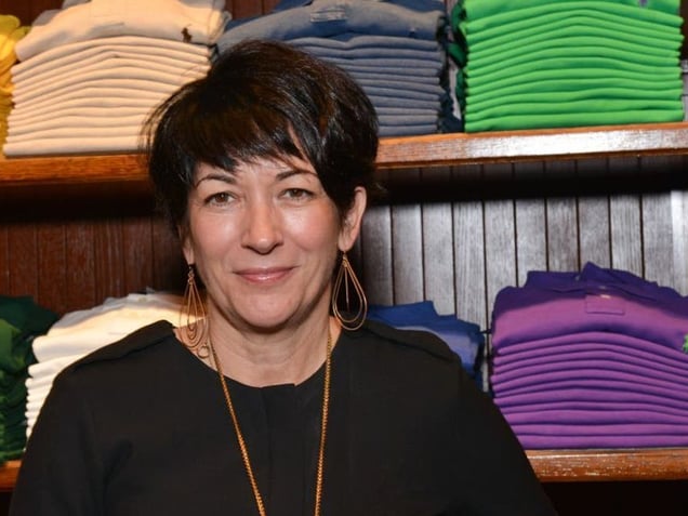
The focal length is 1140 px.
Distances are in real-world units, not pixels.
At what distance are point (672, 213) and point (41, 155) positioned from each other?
1074 millimetres

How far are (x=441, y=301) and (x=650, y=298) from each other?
441 millimetres

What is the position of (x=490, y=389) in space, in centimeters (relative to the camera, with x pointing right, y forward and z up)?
(23, 180, -21)

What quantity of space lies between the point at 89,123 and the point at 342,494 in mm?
694

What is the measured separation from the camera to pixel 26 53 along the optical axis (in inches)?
68.3

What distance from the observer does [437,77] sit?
1688 millimetres

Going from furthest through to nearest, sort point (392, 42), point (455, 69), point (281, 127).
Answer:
point (455, 69)
point (392, 42)
point (281, 127)

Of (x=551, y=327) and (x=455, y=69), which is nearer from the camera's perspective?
(x=551, y=327)

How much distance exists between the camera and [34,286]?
2.11 m

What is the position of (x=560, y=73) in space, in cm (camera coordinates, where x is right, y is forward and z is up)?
(30, 162, 26)

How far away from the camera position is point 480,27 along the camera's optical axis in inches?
64.8

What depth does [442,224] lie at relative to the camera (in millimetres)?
2049

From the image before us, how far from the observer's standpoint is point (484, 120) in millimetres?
1619

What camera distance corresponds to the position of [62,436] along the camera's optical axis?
4.32ft

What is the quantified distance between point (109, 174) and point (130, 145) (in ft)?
0.19

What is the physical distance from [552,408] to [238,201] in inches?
24.6

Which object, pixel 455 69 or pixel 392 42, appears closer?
pixel 392 42

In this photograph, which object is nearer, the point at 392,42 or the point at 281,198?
the point at 281,198

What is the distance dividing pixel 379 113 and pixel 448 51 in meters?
0.21

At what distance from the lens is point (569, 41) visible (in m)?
1.62

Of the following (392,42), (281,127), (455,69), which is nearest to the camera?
(281,127)

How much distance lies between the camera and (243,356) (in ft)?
4.55

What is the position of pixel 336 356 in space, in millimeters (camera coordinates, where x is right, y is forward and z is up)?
(-9, 1452, -125)
